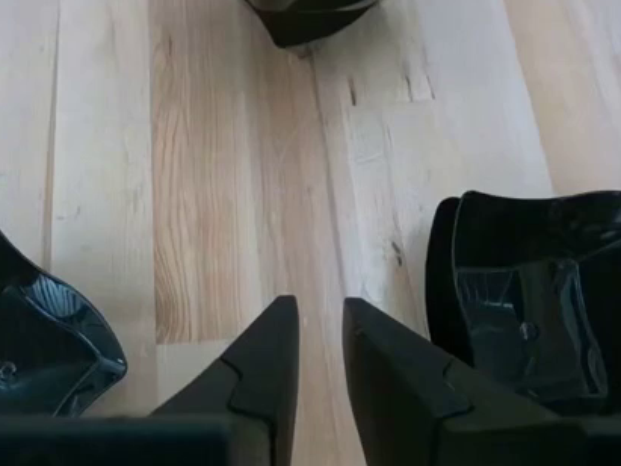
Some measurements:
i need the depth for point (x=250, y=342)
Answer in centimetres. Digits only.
8.0

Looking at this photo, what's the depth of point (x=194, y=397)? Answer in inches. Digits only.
2.4

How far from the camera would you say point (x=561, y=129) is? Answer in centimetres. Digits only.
23.3

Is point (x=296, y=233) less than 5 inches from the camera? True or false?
False.

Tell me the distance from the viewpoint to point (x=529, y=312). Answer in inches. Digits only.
7.8

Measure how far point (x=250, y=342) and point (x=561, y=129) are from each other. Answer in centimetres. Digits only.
20.8

